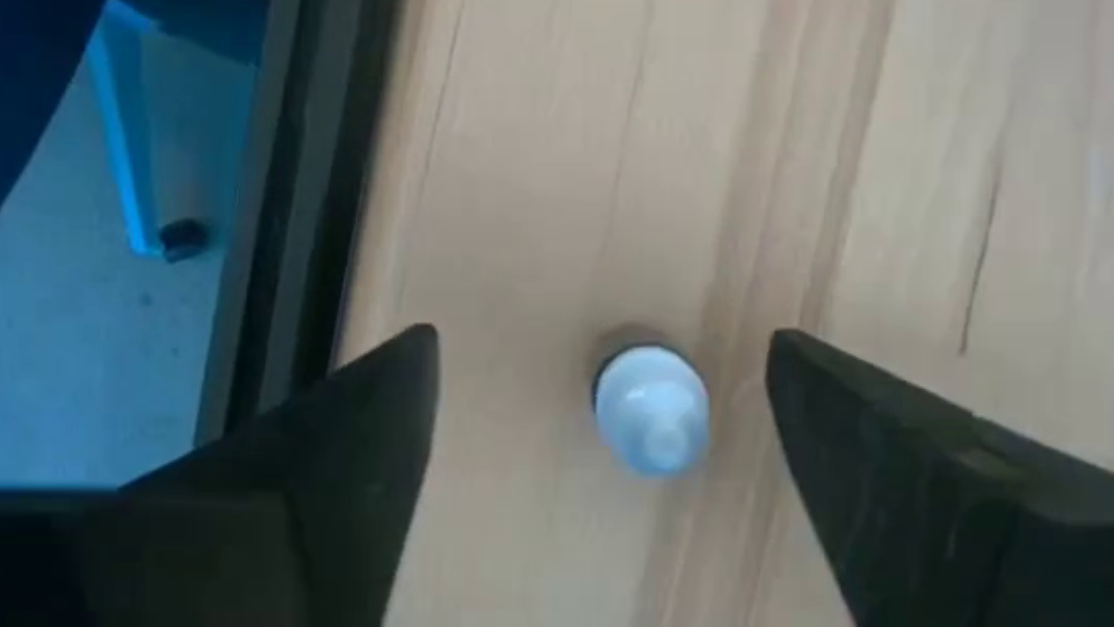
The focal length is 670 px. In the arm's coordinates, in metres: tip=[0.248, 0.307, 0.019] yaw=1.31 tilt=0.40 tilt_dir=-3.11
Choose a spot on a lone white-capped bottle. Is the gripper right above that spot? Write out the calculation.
Lone white-capped bottle: at (652, 410)
Spot straight below the gripper: (610, 354)
Gap right in the picture ≈ 0.007 m
Gap up in the picture ≈ -0.005 m
Picture right, in the arm's axes = (cos(yaw), sin(yaw)) = (cos(1.31), sin(1.31)) = (0.258, 0.966)
Picture up, in the arm's axes = (-sin(yaw), cos(yaw)) = (-0.966, 0.258)
Move = gap right · picture right + gap up · picture up = 0.007 · (0.258, 0.966) + (-0.005) · (-0.966, 0.258) = (0.007, 0.005) m
New position = tip + move = (0.248, 0.307) + (0.007, 0.005) = (0.255, 0.312) m
Length of the move = √(0.007² + 0.005²) = 0.009 m
Lined up (within 0.02 m)? 0.009 < 0.02, so yes
